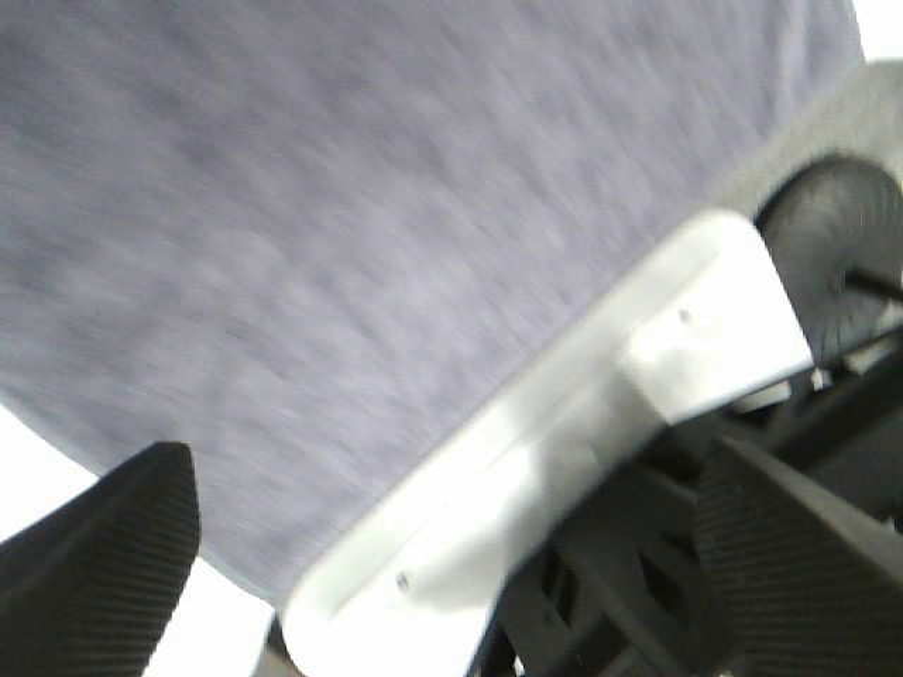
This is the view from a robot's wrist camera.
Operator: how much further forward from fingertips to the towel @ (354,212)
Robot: The along-axis distance from the fingertips to the towel @ (354,212) works out to 4.8 inches.
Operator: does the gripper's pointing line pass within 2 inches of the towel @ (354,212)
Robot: Yes.
